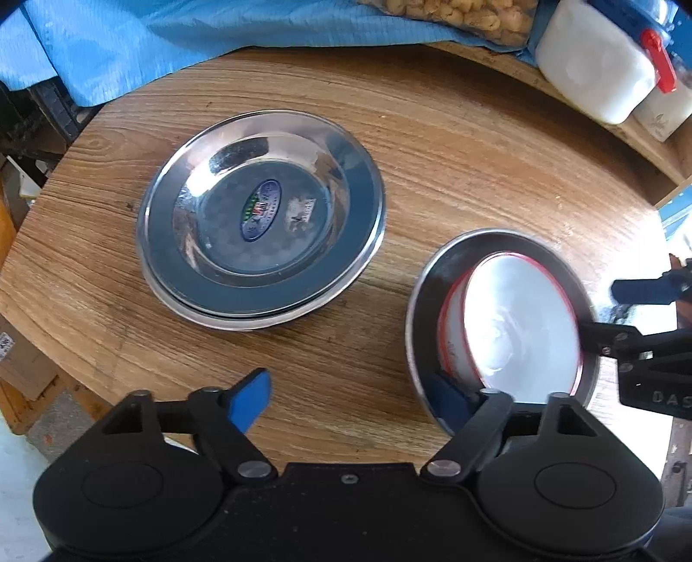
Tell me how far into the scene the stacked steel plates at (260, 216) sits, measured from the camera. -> Depth: 210 millimetres.
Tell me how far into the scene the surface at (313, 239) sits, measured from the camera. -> Depth: 205 millimetres.
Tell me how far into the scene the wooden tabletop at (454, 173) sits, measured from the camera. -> Depth: 242 millimetres.
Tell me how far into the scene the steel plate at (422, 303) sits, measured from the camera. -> Depth: 153 millimetres.
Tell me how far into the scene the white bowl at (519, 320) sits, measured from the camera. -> Depth: 157 millimetres.
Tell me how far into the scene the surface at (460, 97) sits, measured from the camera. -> Depth: 278 millimetres.
